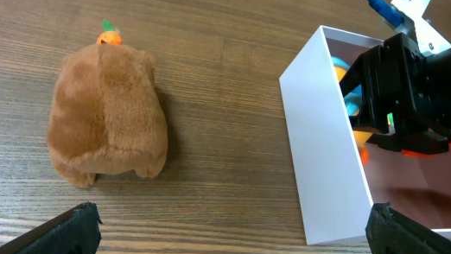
Q: Of the right or left border of the picture, which does the box at (446,189) sit nearer to? Return JSON.
A: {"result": "right"}
Q: Which edge of the image, right or left, is the brown plush toy closer to than the gripper is? Return JSON.
A: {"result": "left"}
Q: To protect a centred gripper from the box at (446,189), on which side should a bumper pad go, left or right? Return JSON.
A: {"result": "right"}
